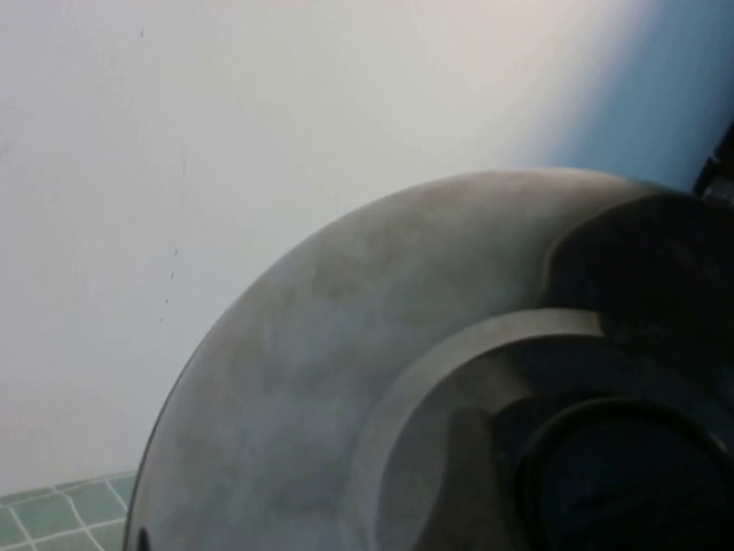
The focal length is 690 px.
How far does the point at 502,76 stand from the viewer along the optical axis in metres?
0.661

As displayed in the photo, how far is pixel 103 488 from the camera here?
0.596 metres

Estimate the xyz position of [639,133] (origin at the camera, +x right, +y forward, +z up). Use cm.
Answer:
(37.9, 96.0, 20.7)

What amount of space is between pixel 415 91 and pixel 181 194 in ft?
0.732

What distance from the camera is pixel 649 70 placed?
34.39 inches

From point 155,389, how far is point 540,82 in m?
0.480

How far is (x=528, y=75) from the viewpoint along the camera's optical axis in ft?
2.262

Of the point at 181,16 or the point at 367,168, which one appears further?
the point at 367,168

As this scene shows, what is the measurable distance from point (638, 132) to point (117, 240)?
0.752 metres

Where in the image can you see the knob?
(624, 481)

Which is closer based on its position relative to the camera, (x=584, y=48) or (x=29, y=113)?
(x=29, y=113)

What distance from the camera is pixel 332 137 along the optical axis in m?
0.542

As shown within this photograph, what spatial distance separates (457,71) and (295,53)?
7.46 inches

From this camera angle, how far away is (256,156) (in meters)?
0.501

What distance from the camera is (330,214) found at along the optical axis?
591 mm

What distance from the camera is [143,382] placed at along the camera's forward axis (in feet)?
1.806

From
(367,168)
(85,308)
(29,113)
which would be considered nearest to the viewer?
(29,113)

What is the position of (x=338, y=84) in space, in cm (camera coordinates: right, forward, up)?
(-1.8, 51.6, 14.9)
